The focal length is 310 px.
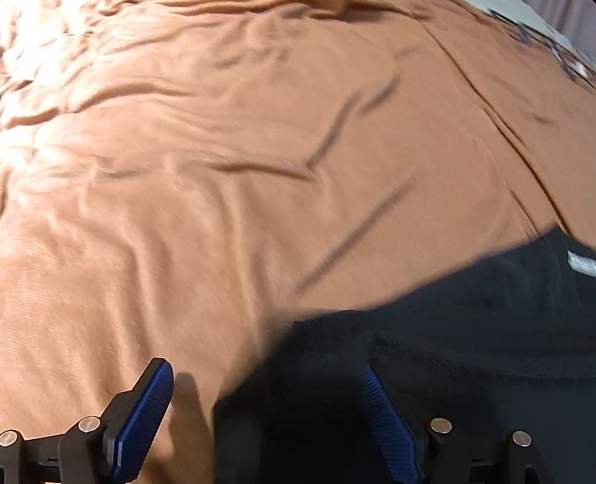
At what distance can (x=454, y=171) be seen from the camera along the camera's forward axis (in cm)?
17.4

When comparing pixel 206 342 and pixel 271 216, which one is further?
pixel 271 216

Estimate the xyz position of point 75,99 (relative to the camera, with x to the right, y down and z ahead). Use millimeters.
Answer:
(-209, -150, 220)

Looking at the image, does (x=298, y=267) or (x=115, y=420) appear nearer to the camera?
(x=115, y=420)

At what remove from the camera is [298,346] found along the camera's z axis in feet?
0.381

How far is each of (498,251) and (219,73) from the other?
230 millimetres

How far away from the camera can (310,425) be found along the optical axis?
9.9 centimetres

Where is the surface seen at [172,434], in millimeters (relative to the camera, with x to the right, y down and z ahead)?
(-48, 74, 95)

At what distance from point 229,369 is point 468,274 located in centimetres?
11.6

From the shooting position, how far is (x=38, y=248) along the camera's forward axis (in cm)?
13.9

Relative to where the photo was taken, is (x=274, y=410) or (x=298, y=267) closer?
(x=274, y=410)

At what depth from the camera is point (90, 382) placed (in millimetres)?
102

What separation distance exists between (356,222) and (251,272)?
0.057 meters

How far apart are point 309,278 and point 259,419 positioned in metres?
0.063

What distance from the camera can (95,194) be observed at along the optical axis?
158 millimetres

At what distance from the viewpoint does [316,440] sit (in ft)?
0.316

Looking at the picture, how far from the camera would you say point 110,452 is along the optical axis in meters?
0.051

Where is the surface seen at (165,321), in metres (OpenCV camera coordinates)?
(-0.057, 0.034, 0.120)

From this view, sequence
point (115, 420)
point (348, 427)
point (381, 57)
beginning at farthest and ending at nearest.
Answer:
1. point (381, 57)
2. point (348, 427)
3. point (115, 420)

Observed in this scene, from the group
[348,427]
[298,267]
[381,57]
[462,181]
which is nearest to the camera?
[348,427]

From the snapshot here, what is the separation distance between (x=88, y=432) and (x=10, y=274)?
0.488ft

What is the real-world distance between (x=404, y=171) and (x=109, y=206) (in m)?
0.172

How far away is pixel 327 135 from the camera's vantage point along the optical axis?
179 millimetres
